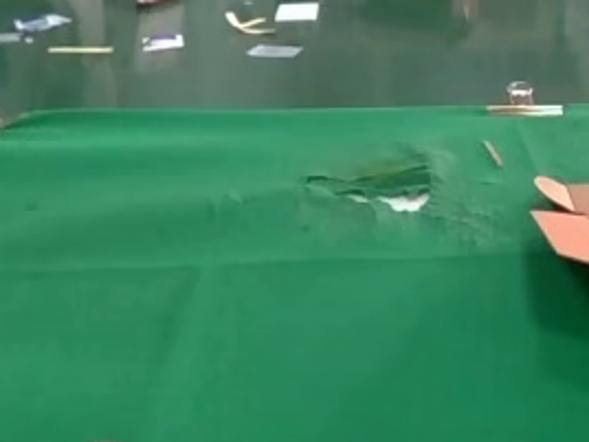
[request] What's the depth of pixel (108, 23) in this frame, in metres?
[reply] 3.527 m
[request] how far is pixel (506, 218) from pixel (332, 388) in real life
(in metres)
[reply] 0.212 m
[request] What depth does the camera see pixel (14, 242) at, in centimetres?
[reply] 62.9 cm
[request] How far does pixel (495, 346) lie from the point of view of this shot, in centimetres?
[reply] 48.9 cm
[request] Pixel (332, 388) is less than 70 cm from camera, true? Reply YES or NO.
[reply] YES
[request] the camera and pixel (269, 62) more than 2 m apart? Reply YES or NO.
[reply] YES
